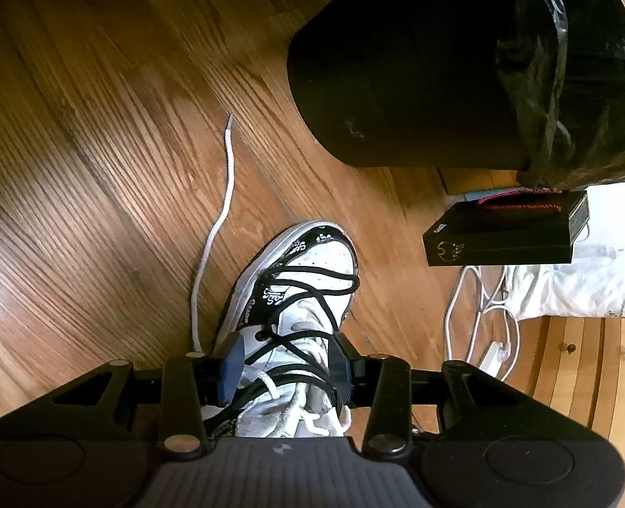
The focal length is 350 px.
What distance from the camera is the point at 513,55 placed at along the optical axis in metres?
0.158

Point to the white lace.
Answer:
[230,170]

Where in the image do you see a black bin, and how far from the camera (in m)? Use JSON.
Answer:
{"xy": [431, 59], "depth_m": 0.217}

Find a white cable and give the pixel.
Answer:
(478, 317)

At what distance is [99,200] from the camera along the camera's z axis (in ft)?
0.682

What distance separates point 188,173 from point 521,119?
0.245m

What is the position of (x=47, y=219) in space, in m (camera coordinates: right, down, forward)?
(-0.172, -0.023, 0.180)

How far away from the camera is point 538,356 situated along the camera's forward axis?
3.007ft

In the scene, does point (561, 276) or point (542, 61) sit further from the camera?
point (561, 276)

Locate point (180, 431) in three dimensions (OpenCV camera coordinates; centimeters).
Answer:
(-2.7, 3.8, 6.4)

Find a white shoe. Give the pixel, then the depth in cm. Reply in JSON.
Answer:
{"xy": [319, 265], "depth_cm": 27.6}

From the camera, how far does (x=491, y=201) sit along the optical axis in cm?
52.2

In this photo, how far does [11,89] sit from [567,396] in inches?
48.58

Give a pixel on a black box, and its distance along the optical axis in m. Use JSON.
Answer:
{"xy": [502, 237], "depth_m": 0.433}

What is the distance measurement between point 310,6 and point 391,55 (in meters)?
0.212

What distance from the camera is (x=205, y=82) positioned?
26.7cm

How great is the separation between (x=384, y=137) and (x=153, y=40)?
0.731 feet

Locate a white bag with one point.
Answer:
(596, 284)

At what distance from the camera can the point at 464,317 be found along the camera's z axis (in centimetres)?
64.8

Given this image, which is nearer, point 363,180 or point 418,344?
point 363,180

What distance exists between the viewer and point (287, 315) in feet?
0.779

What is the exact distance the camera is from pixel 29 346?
16.7cm

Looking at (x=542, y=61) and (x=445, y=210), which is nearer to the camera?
(x=542, y=61)
